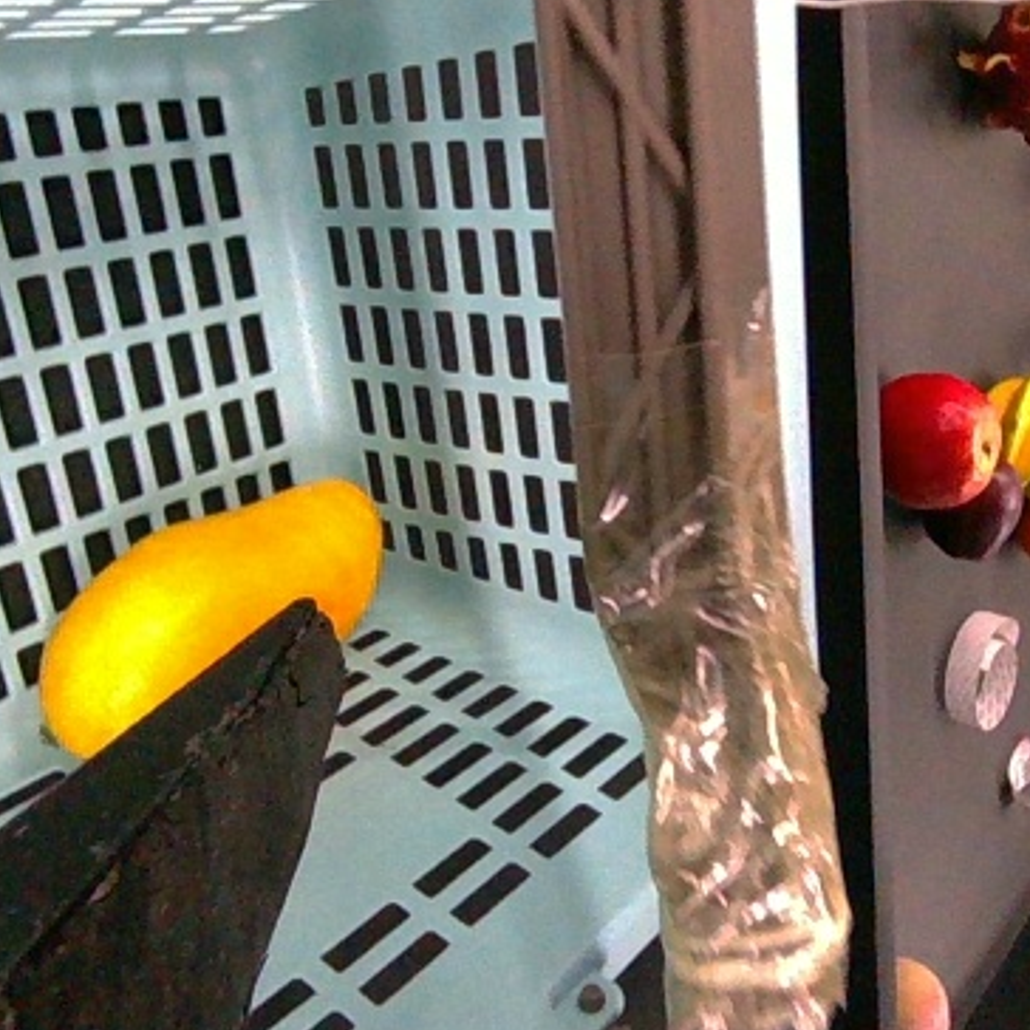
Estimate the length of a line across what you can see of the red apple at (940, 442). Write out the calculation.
Real span ≈ 9.6 cm
Edge pixels: (940, 374), (940, 507)
Span in the image = 507 - 374 = 133 px
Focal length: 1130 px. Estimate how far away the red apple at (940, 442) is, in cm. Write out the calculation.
Depth = focal length · real span / span in the image = 1130 · 9.6 / 133 = 81.6 cm
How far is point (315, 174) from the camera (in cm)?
39.3
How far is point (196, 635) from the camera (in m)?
0.343
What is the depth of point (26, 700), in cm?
35.4
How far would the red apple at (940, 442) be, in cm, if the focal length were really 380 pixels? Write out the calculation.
Depth = focal length · real span / span in the image = 380 · 9.6 / 133 = 27.4 cm
